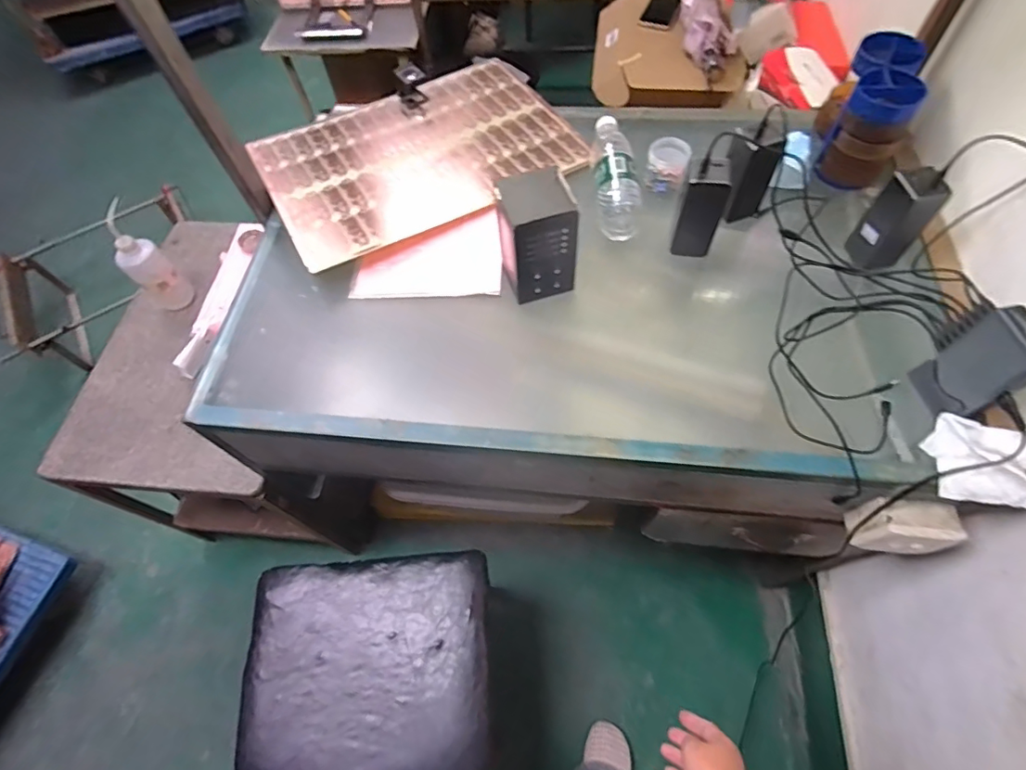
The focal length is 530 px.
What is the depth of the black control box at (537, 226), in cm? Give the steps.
Edge pixels: (534, 171), (547, 297)
Physical size ≈ 16.5 cm
Apparent size = √((547 − 534)² + (297 − 171)²) = 127 px
Distance = focal length × physical size ÷ apparent size = 530 × 16.5 ÷ 127 = 68.9 cm
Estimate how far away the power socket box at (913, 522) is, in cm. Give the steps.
Edge pixels: (843, 522), (966, 533)
Physical size ≈ 15.1 cm
Apparent size = √((966 − 843)² + (533 − 522)²) = 123 px
Distance = focal length × physical size ÷ apparent size = 530 × 15.1 ÷ 123 = 65.1 cm
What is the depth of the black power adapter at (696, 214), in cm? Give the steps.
Edge pixels: (717, 158), (688, 257)
Physical size ≈ 13.7 cm
Apparent size = √((717 − 688)² + (257 − 158)²) = 103 px
Distance = focal length × physical size ÷ apparent size = 530 × 13.7 ÷ 103 = 70.5 cm
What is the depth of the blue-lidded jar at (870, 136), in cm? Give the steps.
Edge pixels: (900, 70), (839, 189)
Physical size ≈ 19.2 cm
Apparent size = √((900 − 839)² + (189 − 70)²) = 134 px
Distance = focal length × physical size ÷ apparent size = 530 × 19.2 ÷ 134 = 75.9 cm
